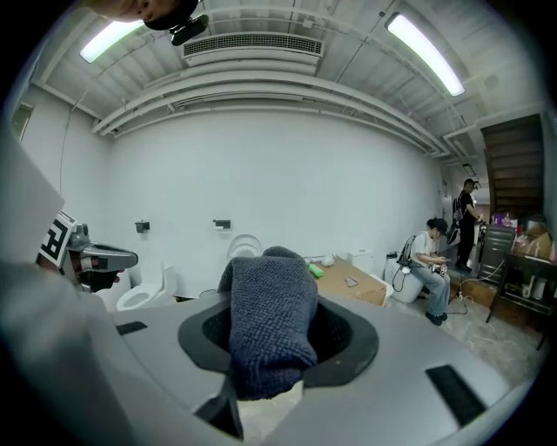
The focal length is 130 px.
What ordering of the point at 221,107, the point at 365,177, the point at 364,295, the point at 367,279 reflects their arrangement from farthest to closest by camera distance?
1. the point at 365,177
2. the point at 221,107
3. the point at 367,279
4. the point at 364,295

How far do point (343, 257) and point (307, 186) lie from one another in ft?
3.254

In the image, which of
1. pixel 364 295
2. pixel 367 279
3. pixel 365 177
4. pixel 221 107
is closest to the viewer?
pixel 364 295

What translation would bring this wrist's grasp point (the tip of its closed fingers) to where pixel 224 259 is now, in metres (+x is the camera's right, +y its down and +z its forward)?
(-0.613, 0.349, 1.302)

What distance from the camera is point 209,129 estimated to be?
125.8 centimetres

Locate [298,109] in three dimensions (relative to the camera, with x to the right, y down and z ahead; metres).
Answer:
(0.229, -1.359, 1.268)

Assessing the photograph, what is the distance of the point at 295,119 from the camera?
136.2 centimetres

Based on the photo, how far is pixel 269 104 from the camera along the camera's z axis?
126.7 cm

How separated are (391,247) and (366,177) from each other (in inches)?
45.37

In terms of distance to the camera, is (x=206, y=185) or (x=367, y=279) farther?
(x=206, y=185)

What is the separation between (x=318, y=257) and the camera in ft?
4.556

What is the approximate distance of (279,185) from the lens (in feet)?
4.630

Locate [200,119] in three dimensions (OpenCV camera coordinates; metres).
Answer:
(-0.971, -1.279, 1.226)

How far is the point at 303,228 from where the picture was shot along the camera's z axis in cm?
148.0

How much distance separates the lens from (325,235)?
59.79 inches

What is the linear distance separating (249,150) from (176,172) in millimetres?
907

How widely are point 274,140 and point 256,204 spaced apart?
766 mm

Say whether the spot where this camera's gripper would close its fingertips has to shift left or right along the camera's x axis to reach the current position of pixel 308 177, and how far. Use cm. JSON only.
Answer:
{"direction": "right", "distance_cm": 33.7}

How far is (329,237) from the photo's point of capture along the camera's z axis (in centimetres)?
152.6

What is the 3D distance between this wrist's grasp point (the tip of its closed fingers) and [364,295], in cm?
96.5

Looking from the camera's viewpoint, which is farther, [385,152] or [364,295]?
[385,152]

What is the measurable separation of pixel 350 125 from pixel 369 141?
14.35 inches

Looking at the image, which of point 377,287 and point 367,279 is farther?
point 367,279

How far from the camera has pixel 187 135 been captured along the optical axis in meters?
1.229

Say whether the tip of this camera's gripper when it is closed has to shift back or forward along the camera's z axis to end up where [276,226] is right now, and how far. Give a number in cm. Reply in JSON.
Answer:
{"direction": "forward", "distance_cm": 133.7}

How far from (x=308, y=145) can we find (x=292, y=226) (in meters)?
0.989

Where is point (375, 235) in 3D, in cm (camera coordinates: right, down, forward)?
(134.5, 16.6, 161.0)
